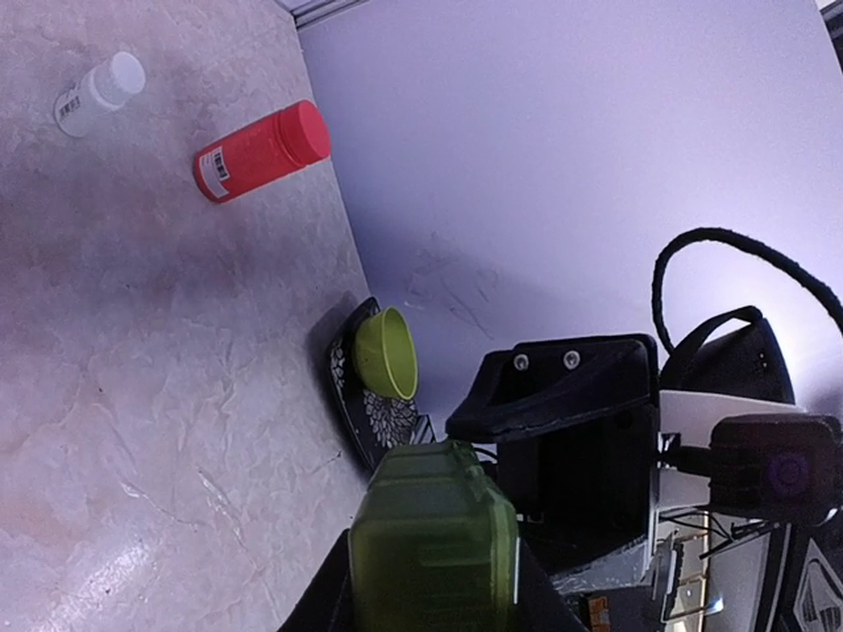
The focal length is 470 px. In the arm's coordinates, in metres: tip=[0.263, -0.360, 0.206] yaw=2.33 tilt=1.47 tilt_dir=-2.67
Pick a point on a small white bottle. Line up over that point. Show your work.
Small white bottle: pixel (112, 82)
Spot straight below the gripper: (25, 541)
Offset right in the image ≈ -0.121 m (measured in the arm's xy plane; from this camera angle, the point appears right of the landing spot)
Offset up in the image ≈ 0.200 m
Image right, in the arm's axes = (cos(yaw), sin(yaw)) = (cos(2.33), sin(2.33)) = (-0.688, 0.725)
Image up, in the arm's axes = (-sin(yaw), cos(yaw)) = (-0.725, -0.688)
Move = offset right × image right + offset up × image up = -0.121 × (-0.688, 0.725) + 0.200 × (-0.725, -0.688) = (-0.062, -0.225) m
New position = tip + move = (0.263, -0.360) + (-0.062, -0.225) = (0.201, -0.585) m
Distance to move = √((-0.062)² + (-0.225)²) = 0.233 m
Already lined up (within 0.02 m)? 0.233 ≥ 0.02, so no
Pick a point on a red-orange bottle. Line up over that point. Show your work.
Red-orange bottle: pixel (287, 138)
Spot straight below the gripper: (25, 541)
Offset right in the image ≈ -0.015 m (measured in the arm's xy plane; from this camera angle, the point appears right of the landing spot)
Offset up in the image ≈ 0.290 m
Image right, in the arm's axes = (cos(yaw), sin(yaw)) = (cos(2.33), sin(2.33)) = (-0.688, 0.725)
Image up, in the arm's axes = (-sin(yaw), cos(yaw)) = (-0.725, -0.688)
Move = offset right × image right + offset up × image up = -0.015 × (-0.688, 0.725) + 0.290 × (-0.725, -0.688) = (-0.200, -0.210) m
New position = tip + move = (0.263, -0.360) + (-0.200, -0.210) = (0.063, -0.570) m
Distance to move = √((-0.200)² + (-0.210)²) = 0.290 m
Already lined up (within 0.02 m)? 0.290 ≥ 0.02, so no
